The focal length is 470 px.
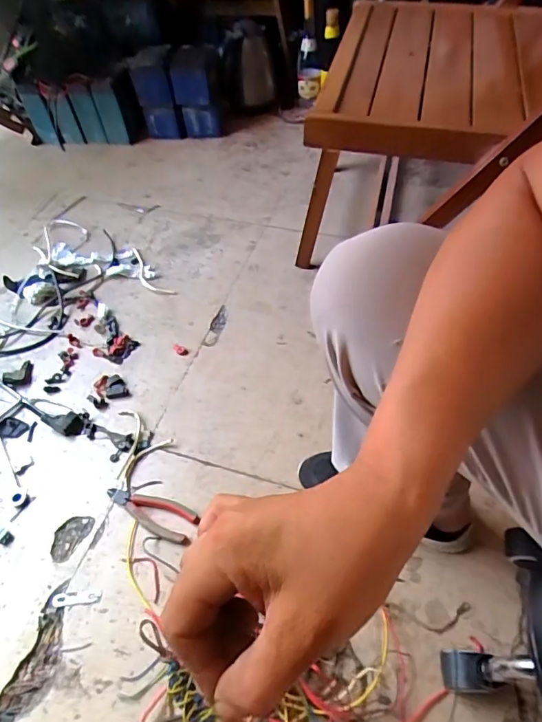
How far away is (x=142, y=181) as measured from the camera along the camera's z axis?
1277 mm

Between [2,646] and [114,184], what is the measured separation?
1075mm

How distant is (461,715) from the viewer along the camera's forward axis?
0.53 metres

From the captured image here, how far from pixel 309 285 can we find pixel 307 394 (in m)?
0.26

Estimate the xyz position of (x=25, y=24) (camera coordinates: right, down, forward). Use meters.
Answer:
(-0.717, -0.981, 1.381)

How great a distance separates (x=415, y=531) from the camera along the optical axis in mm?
203

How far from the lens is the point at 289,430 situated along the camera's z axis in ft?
2.54

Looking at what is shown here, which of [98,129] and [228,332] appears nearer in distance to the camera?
[228,332]

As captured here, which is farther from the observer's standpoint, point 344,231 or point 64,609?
point 344,231

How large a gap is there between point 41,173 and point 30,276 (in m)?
0.44

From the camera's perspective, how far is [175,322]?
939 mm

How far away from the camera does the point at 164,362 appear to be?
2.916ft

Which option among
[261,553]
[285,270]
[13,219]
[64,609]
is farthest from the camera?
[13,219]

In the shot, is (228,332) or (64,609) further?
(228,332)

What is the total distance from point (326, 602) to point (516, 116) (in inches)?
52.99

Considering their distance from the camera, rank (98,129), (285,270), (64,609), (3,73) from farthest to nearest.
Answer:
(3,73)
(98,129)
(285,270)
(64,609)

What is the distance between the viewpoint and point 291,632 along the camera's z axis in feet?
0.61

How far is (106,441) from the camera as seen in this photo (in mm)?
790

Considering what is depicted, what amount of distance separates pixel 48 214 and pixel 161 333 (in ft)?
1.75

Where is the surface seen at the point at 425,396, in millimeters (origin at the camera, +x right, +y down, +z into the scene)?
(75, 17, 230)

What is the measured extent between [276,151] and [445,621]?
115.3cm

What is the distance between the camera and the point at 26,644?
619 mm

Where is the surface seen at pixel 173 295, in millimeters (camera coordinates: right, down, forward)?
(-204, -138, 994)
